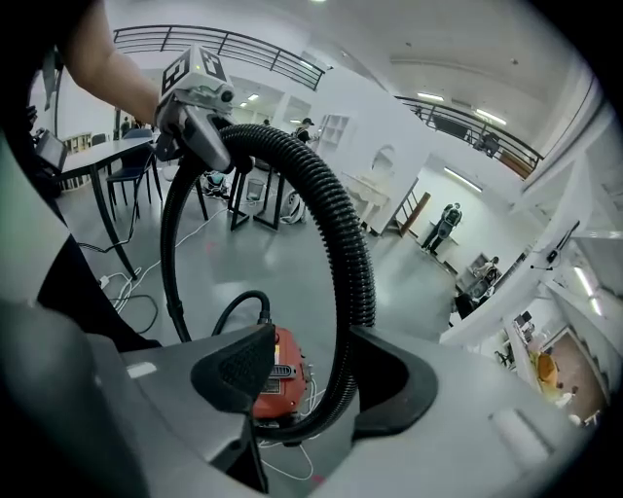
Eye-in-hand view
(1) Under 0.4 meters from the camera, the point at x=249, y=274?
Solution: No
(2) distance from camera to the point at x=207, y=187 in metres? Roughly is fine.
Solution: About 1.7 meters
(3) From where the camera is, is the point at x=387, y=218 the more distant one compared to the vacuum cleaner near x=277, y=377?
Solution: Yes
